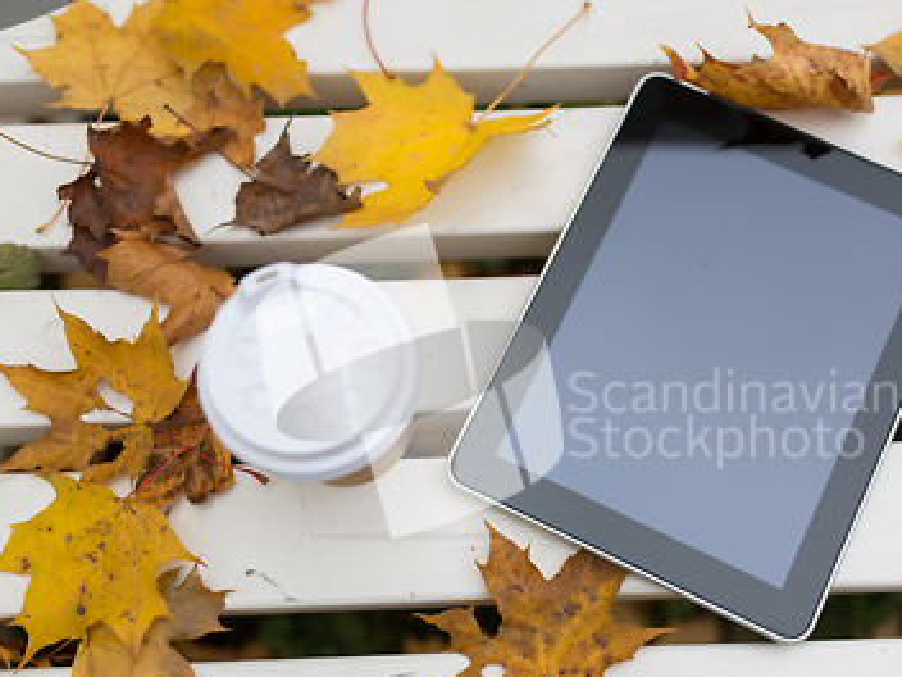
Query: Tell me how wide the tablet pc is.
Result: 195mm
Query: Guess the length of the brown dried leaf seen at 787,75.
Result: 110mm
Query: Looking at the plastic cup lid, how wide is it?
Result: 93mm
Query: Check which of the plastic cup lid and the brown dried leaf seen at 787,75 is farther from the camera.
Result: The brown dried leaf
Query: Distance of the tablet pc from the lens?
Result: 480mm
